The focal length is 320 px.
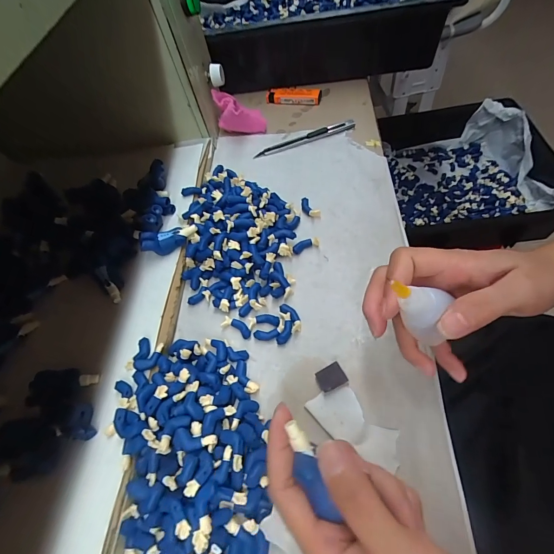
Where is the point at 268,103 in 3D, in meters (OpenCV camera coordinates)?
(-0.013, -0.259, 0.484)

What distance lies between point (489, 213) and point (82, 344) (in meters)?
0.654

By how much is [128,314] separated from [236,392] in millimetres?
131

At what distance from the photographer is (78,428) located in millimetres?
241

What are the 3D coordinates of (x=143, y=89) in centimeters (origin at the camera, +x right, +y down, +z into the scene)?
(-15.3, -21.6, 37.2)

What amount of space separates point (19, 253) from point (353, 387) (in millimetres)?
371

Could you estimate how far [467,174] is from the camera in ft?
2.189

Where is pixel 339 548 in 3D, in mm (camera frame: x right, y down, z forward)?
(28, 121, 144)

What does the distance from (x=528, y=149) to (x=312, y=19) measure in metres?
0.454

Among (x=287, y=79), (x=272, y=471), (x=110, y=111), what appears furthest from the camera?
(x=287, y=79)

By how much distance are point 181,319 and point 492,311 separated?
0.253 metres

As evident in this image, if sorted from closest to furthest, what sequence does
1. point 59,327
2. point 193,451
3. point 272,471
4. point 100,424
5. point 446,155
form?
point 272,471 < point 193,451 < point 100,424 < point 59,327 < point 446,155

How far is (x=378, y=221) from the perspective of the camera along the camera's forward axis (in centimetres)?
34.6

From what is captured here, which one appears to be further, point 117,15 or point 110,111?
point 110,111

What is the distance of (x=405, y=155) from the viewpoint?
27.96 inches

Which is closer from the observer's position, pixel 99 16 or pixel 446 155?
pixel 99 16

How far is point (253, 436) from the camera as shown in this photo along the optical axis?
0.237m

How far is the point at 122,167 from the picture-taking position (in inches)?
17.36

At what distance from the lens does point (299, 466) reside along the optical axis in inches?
6.54

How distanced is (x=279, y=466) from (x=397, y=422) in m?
0.118

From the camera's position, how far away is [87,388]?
271 millimetres

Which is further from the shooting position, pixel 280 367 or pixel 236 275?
pixel 236 275

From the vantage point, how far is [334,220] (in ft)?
1.158
